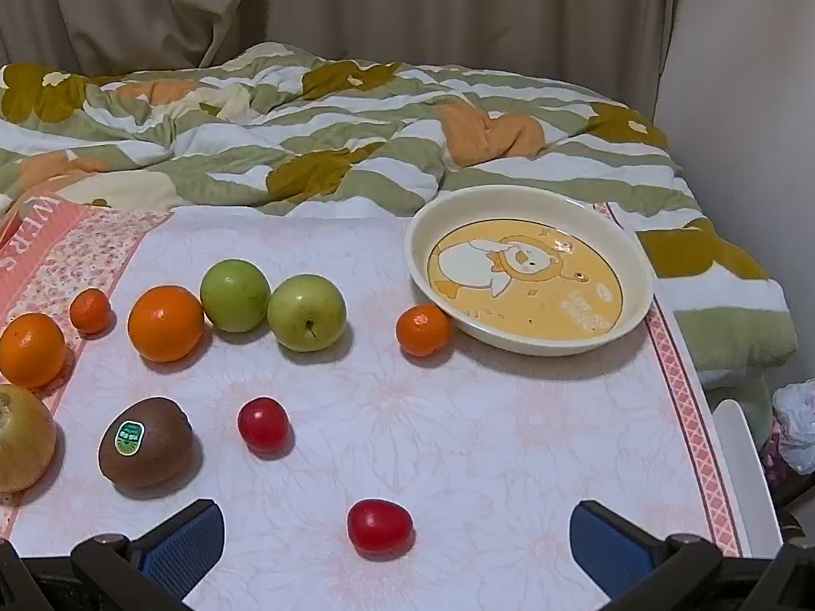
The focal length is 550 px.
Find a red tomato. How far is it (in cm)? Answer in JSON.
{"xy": [380, 526], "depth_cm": 28.0}
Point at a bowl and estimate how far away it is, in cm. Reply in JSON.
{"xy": [532, 279], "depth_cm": 43.1}
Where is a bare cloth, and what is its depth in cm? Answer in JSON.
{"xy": [495, 439], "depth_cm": 34.2}
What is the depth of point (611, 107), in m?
1.10
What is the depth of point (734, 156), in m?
0.92
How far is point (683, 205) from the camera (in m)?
0.83
